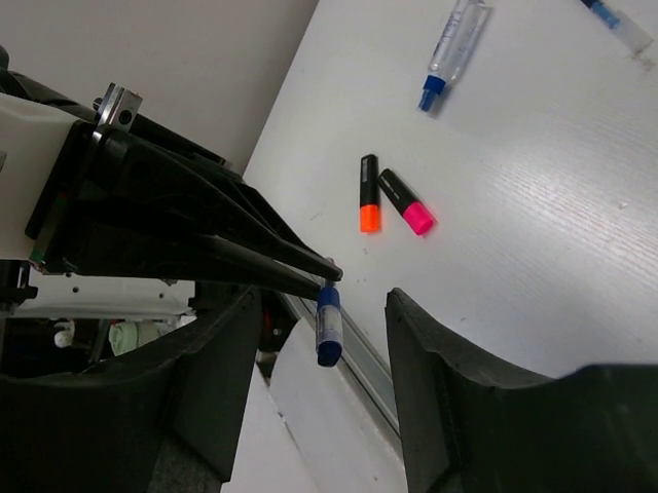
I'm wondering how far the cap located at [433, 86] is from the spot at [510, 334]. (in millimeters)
283

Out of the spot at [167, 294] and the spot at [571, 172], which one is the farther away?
spot at [167, 294]

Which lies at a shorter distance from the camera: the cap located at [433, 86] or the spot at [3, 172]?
spot at [3, 172]

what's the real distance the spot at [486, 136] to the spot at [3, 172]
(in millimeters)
408

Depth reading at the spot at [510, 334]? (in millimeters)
380

